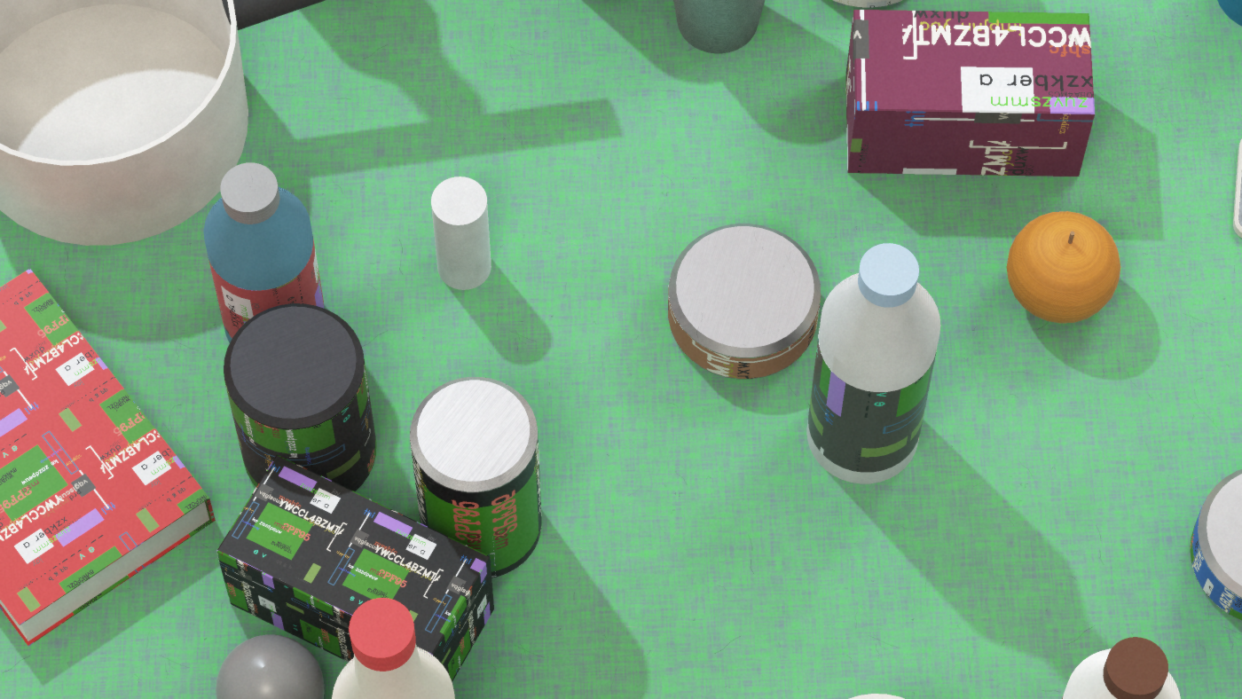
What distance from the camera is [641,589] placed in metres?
1.77

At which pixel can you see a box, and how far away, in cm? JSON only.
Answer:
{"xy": [349, 561], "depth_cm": 169.4}

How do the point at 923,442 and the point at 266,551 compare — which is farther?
the point at 923,442

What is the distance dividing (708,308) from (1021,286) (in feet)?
0.57

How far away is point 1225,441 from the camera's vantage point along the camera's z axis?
180.8 cm

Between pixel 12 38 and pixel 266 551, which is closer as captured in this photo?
pixel 266 551

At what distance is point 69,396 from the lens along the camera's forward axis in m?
1.78

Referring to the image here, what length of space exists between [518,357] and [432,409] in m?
0.16

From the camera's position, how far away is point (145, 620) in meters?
1.76

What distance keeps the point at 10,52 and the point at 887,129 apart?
51.9 cm

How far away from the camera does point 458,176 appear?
5.896 ft

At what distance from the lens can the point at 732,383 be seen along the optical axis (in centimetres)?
182.4

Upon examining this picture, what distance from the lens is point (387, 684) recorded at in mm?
1530

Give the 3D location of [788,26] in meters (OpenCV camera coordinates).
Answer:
(0.099, -0.192, 1.932)

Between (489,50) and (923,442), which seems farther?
(489,50)

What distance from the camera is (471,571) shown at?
5.549 feet

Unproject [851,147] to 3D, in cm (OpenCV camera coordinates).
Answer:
(13.2, -11.5, 186.0)

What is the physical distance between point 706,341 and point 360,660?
0.36 meters
